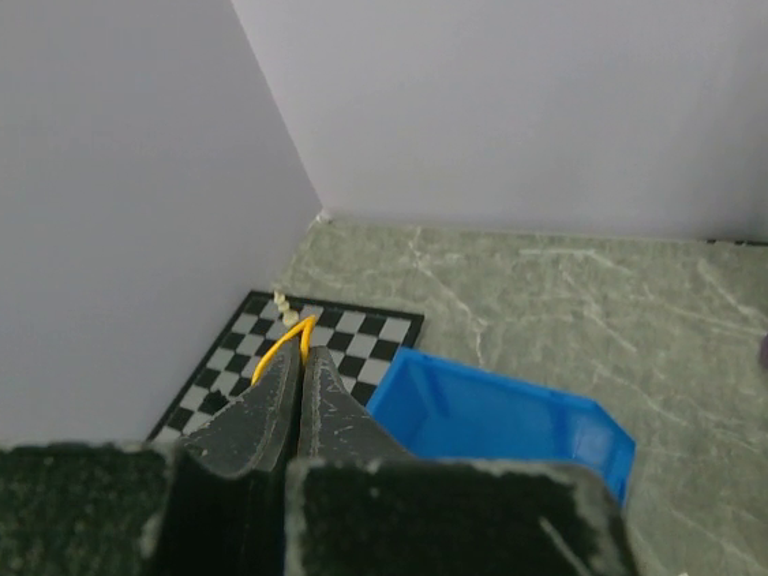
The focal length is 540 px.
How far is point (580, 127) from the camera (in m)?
0.69
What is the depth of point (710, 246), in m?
0.68
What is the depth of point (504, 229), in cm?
86.6
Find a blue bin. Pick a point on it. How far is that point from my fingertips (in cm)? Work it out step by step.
Where the fingertips would meet: at (308, 356), depth ≈ 14.9 cm
Blue bin: at (445, 408), depth ≈ 62.1 cm
Forward = object depth − fingertip depth = 62.1 − 14.9 = 47.2 cm
Right of the fingertips ≈ 14.1 cm
Down from the fingertips ≈ 11.7 cm
Distance = √(forward² + right² + down²) = √(47.2² + 14.1² + 11.7²) = 50.6 cm
